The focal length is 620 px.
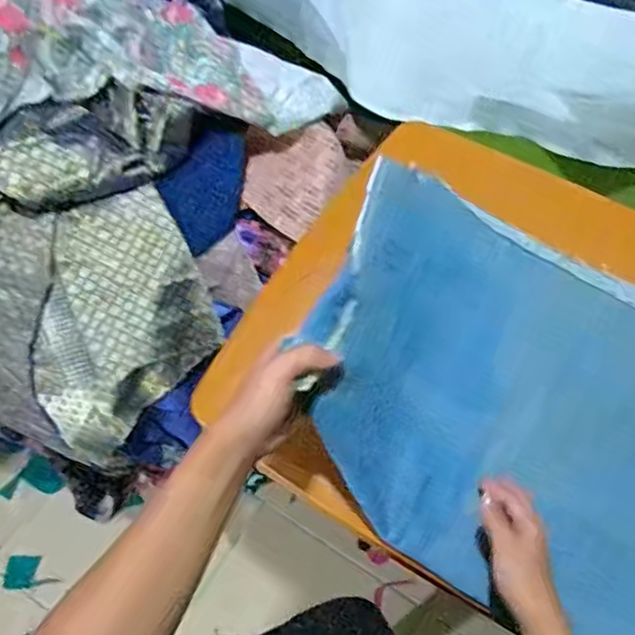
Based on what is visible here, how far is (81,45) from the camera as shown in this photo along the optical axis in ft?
2.794

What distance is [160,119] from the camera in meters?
0.855

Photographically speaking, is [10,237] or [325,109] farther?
[325,109]

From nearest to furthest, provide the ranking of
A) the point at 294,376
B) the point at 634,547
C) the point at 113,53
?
1. the point at 294,376
2. the point at 634,547
3. the point at 113,53

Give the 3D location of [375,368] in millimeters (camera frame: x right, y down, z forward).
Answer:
(57, 50, 581)

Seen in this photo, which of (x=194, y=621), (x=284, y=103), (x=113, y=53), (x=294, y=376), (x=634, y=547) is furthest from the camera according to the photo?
(x=194, y=621)

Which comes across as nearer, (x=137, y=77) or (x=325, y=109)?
(x=137, y=77)

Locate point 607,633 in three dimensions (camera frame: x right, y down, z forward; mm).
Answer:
(268, 292, 518)

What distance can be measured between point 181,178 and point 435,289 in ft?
1.398

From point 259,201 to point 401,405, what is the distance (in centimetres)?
48.2

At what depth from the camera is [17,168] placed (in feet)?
2.775

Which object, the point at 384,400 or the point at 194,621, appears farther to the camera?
the point at 194,621

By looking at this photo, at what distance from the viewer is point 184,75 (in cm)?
89.7

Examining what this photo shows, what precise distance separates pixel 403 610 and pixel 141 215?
88.7 cm

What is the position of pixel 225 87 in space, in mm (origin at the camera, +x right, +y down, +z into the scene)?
(-117, -310, 915)

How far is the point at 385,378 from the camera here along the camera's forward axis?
584 mm

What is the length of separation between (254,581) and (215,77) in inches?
39.16

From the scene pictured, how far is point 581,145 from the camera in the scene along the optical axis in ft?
2.822

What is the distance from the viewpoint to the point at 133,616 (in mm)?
412

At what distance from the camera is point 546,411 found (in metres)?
0.623

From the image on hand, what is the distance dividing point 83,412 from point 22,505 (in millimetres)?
718

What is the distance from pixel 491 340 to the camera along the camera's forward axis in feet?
2.132

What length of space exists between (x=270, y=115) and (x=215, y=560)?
894mm
